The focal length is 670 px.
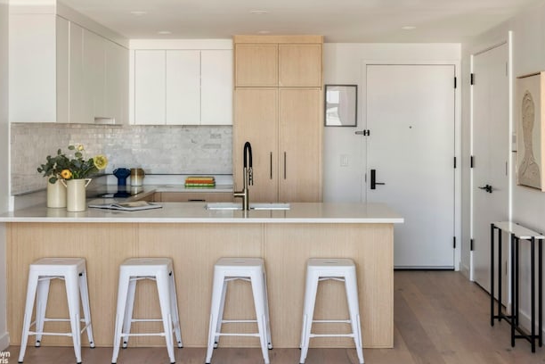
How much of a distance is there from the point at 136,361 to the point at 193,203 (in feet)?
4.24

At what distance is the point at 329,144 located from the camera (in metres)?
6.66

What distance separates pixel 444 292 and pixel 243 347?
7.55 feet

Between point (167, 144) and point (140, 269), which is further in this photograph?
point (167, 144)

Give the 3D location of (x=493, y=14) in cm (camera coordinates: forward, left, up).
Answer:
(503, -167, 126)

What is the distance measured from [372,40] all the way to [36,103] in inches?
129

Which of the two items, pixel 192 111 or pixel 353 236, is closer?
pixel 353 236

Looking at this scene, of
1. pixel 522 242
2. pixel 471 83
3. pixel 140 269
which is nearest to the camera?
pixel 140 269

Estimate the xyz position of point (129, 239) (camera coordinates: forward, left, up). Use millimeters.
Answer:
(4434, 952, -382)

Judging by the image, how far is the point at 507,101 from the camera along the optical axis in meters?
5.24

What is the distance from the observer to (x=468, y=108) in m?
6.35

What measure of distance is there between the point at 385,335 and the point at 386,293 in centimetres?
27

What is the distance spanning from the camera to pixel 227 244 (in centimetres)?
443

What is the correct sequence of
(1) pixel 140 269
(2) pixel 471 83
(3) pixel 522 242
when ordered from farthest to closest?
(2) pixel 471 83
(3) pixel 522 242
(1) pixel 140 269

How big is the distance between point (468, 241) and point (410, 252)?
62cm

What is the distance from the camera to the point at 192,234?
4430 millimetres

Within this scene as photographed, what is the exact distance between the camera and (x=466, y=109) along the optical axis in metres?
6.45

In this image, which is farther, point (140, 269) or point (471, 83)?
point (471, 83)

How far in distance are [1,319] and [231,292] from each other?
152cm

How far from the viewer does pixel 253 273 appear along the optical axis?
401cm

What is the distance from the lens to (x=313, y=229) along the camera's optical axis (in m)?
4.42

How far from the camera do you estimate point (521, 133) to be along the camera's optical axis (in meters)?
4.81

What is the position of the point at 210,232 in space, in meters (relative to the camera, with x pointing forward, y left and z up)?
(4.43, 0.41, -0.33)
